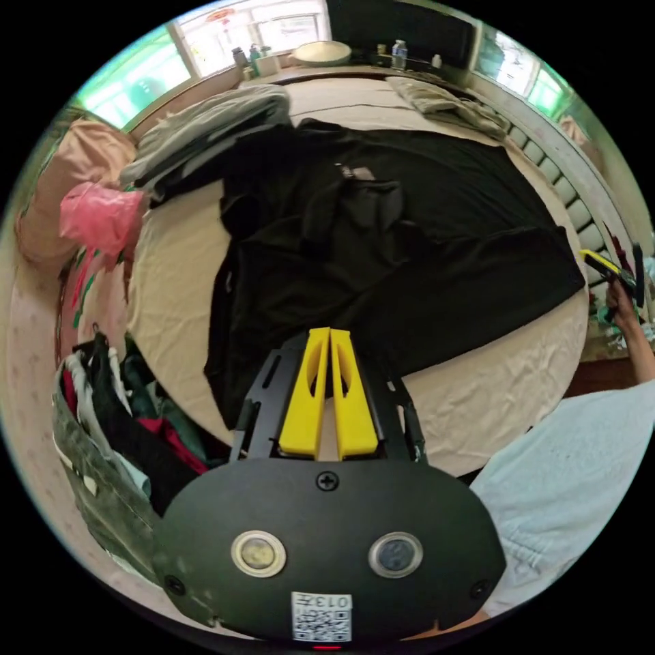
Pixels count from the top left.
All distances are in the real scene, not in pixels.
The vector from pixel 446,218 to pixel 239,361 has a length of 33 centimetres.
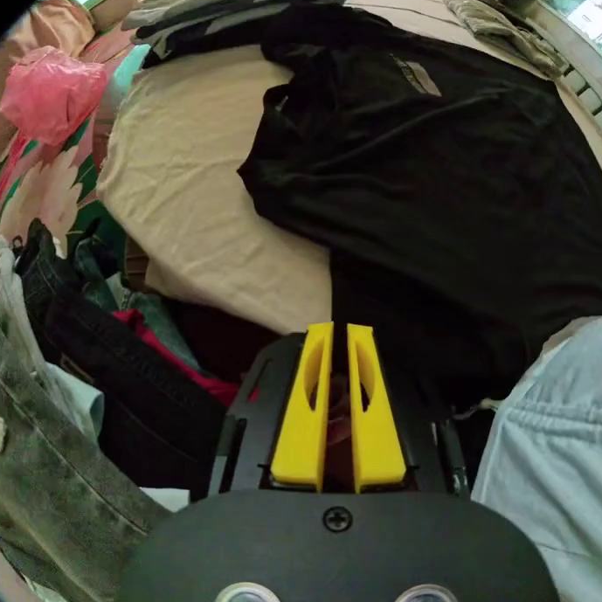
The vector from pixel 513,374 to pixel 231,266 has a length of 30 centimetres.
